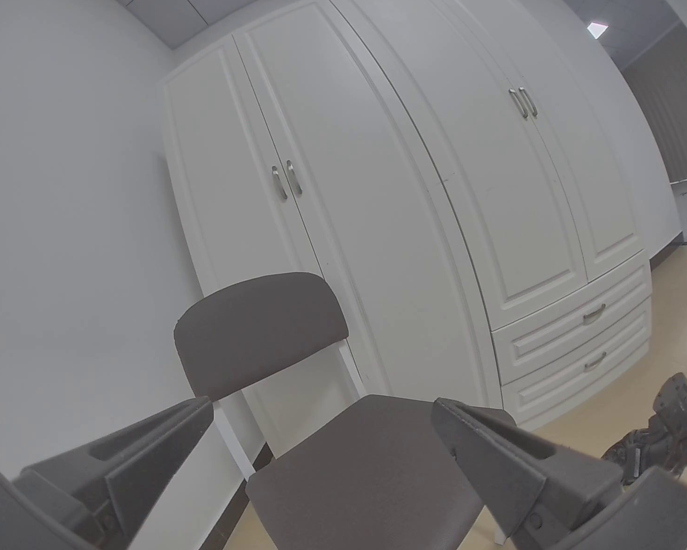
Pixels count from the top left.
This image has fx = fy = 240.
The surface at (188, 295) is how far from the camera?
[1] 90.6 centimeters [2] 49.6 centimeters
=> 1
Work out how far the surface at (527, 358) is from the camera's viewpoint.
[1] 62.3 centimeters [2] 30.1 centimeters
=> 1
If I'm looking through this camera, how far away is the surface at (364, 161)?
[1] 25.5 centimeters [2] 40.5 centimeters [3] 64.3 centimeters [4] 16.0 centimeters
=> 3
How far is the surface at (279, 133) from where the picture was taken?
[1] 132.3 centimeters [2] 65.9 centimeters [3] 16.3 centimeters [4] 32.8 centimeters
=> 2
